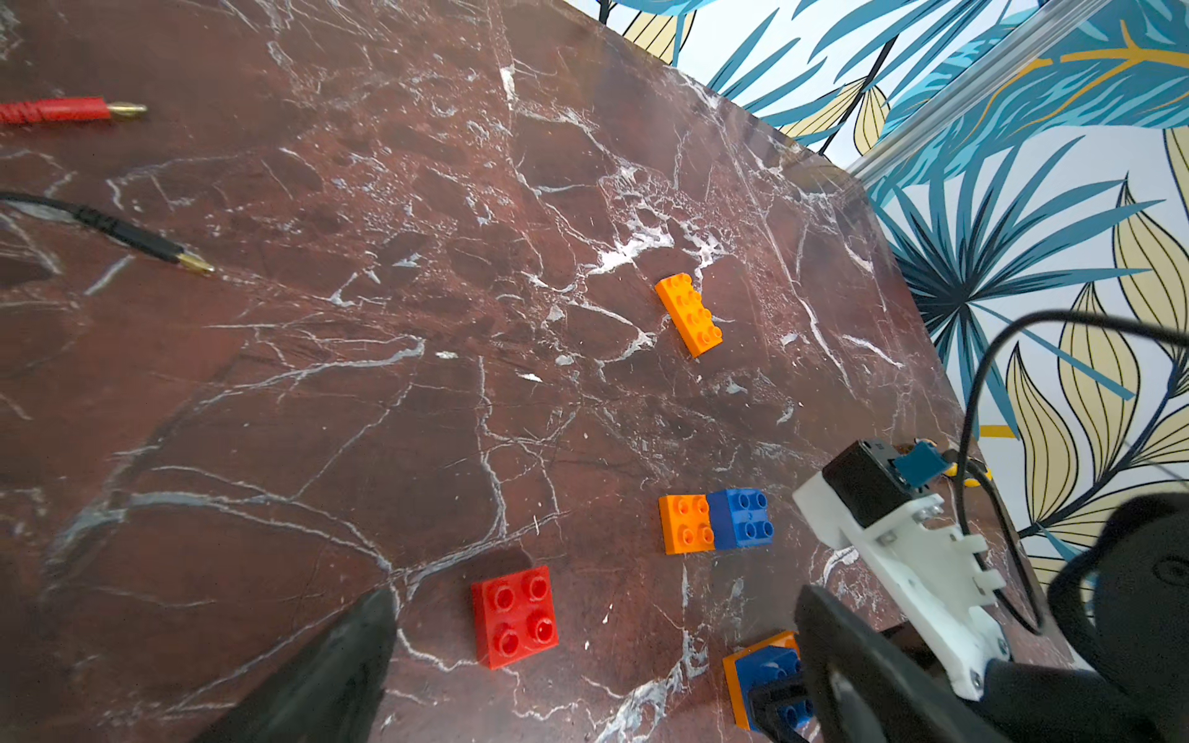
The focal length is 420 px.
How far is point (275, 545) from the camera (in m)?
0.166
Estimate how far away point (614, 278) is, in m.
0.321
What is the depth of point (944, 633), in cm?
16.0
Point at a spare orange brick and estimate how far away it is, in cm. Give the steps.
Pixel: (688, 313)
Endpoints: (669, 277), (709, 348)
Apparent size = sqrt((709 - 669)^2 + (348 - 277)^2) = 81 px
Real size: about 6.2 cm
Depth = focal length * real size / apparent size = 420 * 6.2 / 81 = 32.1 cm
